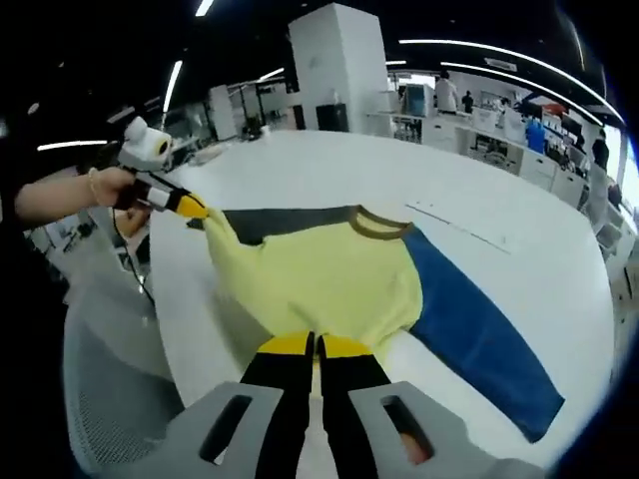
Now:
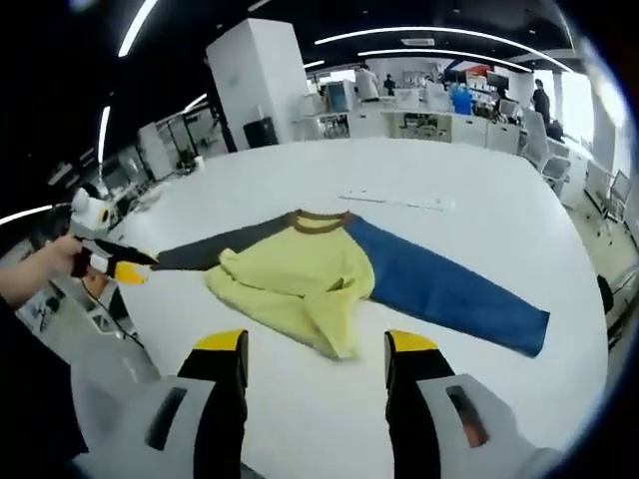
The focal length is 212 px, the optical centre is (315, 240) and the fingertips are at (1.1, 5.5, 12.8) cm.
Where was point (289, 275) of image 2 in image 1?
[333, 278]
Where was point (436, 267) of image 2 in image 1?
[485, 316]
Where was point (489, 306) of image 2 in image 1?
[520, 378]
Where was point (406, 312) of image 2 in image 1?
[442, 359]
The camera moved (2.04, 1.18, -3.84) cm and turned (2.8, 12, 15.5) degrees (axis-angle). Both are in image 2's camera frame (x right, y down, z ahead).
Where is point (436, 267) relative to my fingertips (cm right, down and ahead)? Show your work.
Same point in image 1: (485, 316)
Lens distortion: too large to triangulate
Depth by eye ≈ 30.5 cm
Right of the camera ≈ 19.9 cm
Down from the camera ≈ 4.5 cm
From the fingertips = (right, down, depth) − fingertips = (19.9, 4.5, 30.5) − (1.1, 5.5, 12.8) = (18.8, -1.0, 17.7) cm
Between the fingers? no
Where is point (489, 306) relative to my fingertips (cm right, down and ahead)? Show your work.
Same point in image 1: (520, 378)
Lens distortion: too large to triangulate
Depth by eye ≈ 22.0 cm
Right of the camera ≈ 25.5 cm
Down from the camera ≈ 9.7 cm
From the fingertips = (right, down, depth) − fingertips = (25.5, 9.7, 22.0) − (1.1, 5.5, 12.8) = (24.4, 4.2, 9.2) cm
Between the fingers? no
